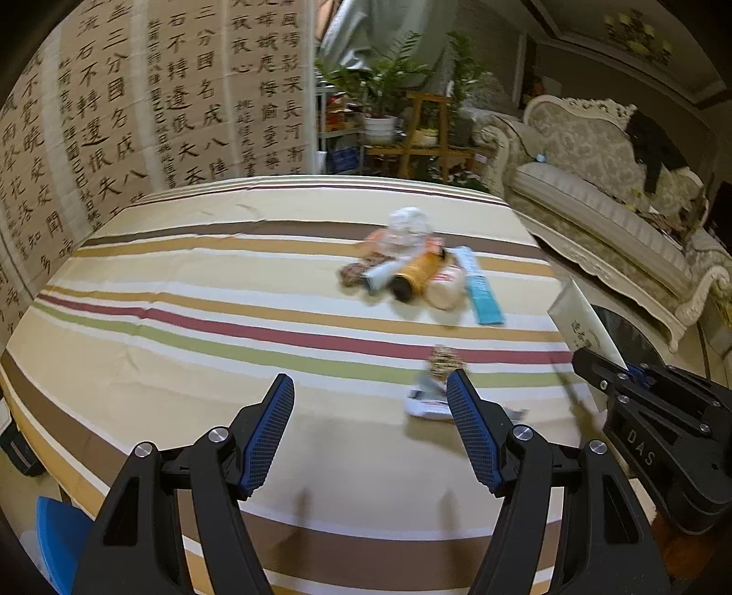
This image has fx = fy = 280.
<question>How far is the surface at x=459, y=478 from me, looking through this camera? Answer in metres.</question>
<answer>Roughly 0.124m from the viewpoint.</answer>
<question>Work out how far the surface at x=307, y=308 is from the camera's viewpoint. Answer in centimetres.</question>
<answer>Its depth is about 21.1cm.</answer>
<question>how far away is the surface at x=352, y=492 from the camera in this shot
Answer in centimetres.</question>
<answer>Around 11.9cm.</answer>
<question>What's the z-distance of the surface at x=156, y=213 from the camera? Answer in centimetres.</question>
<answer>Around 35.8cm.</answer>
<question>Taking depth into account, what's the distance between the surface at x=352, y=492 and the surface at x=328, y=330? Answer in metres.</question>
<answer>Looks like 0.111m.</answer>
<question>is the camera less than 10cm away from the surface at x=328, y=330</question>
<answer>No.</answer>
